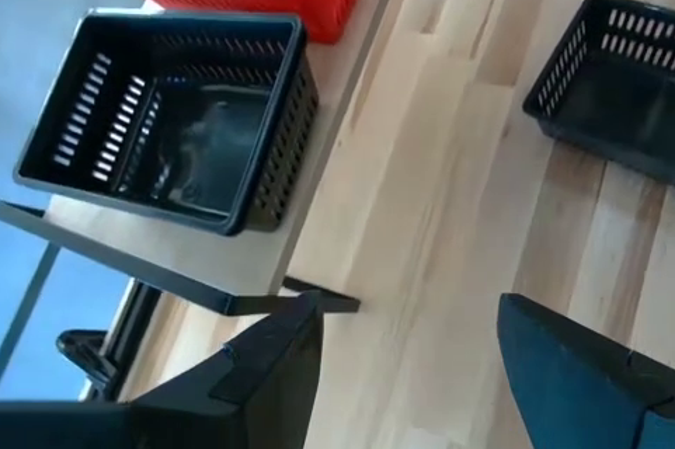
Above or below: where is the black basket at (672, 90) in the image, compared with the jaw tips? above
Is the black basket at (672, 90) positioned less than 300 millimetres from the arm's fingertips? no
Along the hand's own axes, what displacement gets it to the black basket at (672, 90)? 225 millimetres right / 42 millimetres up / 283 millimetres forward
